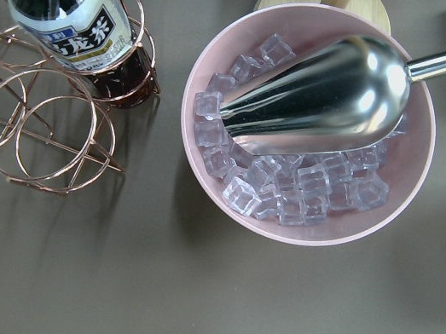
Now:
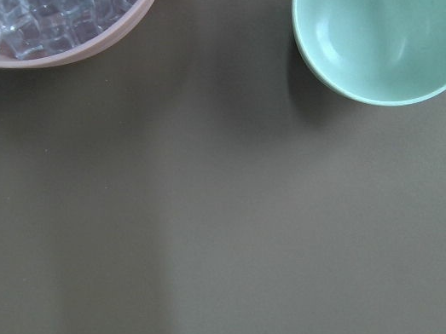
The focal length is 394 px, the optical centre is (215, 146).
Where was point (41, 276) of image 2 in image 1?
out of view
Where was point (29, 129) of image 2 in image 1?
[225, 267]
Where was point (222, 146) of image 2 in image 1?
[390, 322]
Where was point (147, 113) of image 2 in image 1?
[329, 277]
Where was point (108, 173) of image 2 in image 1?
[286, 323]
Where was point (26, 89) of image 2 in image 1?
[231, 232]
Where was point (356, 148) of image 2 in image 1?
out of view
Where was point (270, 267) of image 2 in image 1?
out of view
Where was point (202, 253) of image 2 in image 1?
out of view
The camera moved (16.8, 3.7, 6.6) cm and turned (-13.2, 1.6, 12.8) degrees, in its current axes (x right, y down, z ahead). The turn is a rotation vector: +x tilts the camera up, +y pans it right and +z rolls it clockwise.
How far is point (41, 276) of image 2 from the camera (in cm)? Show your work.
Match in image 1: out of view, so can't triangulate
Depth by eye ≈ 32.6 cm
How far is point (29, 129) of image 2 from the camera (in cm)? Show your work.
Match in image 1: (225, 267)
Lens distortion: small
Corrected for the turn = (225, 267) rotated by (13.2, -1.6, -12.8) degrees = (229, 170)
Parallax in x = 229 − 29 = 200 px
Pixels from centre = 229 − 215 = 14 px
Depth = (focal length × move right − pixels from centre × move ahead) / parallax = (394 × 16.8 − 14 × 6.6) / 200 = (6619.2 − 92.4) / 200 = 6526.8 / 200 = 32.6 cm
